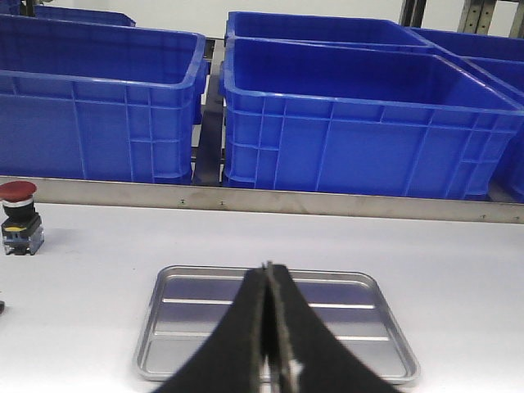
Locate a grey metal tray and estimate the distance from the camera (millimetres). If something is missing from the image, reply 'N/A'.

(205,323), 376 millimetres

